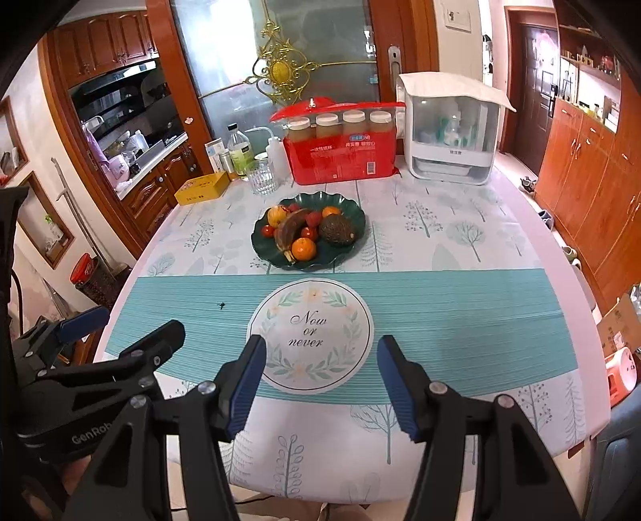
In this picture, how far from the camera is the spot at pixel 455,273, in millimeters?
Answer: around 400 mm
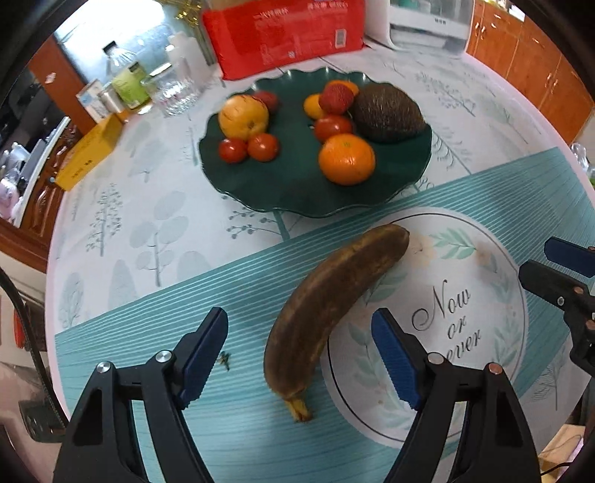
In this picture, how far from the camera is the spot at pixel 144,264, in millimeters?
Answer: around 196 mm
